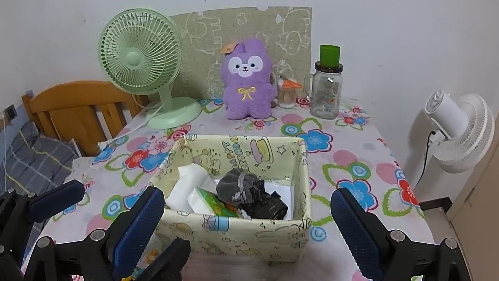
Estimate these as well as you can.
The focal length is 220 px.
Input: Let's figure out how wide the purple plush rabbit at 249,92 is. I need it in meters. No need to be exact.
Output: 0.12 meters
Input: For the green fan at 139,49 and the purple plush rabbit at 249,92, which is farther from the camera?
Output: the purple plush rabbit
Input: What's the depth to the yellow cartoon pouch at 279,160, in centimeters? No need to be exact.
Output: 33 centimeters
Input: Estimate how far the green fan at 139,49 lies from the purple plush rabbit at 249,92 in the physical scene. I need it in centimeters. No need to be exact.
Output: 29 centimeters
